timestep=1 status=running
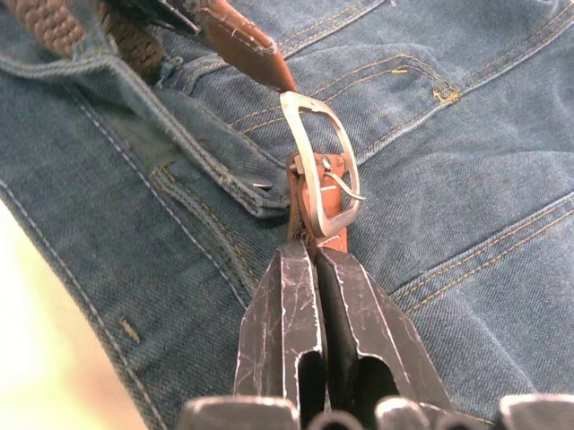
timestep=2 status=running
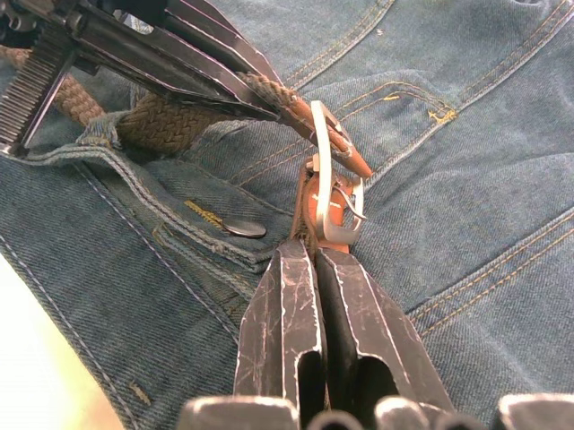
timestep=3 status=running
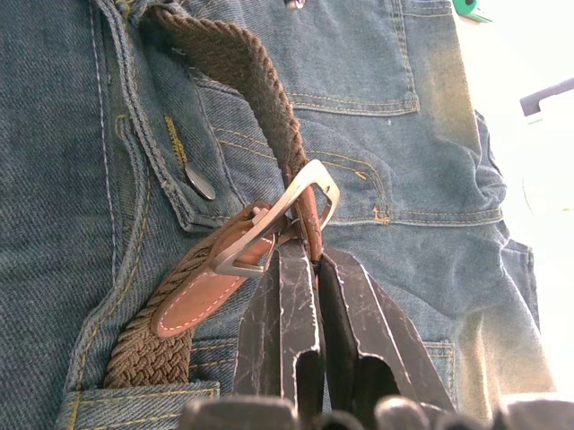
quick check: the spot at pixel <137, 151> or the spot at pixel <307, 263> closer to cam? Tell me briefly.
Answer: Closer: the spot at pixel <307, 263>
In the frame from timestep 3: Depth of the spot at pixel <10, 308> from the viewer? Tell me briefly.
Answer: Looks like 3.9in.
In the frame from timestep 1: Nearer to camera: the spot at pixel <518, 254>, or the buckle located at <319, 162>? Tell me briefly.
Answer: That would be the buckle located at <319, 162>.
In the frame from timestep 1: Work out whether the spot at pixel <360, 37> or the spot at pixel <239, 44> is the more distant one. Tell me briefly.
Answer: The spot at pixel <360, 37> is further away.
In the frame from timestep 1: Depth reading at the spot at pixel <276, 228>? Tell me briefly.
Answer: It's about 4.8in away.
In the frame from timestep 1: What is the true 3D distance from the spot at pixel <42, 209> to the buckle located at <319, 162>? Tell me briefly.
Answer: ~3.6in
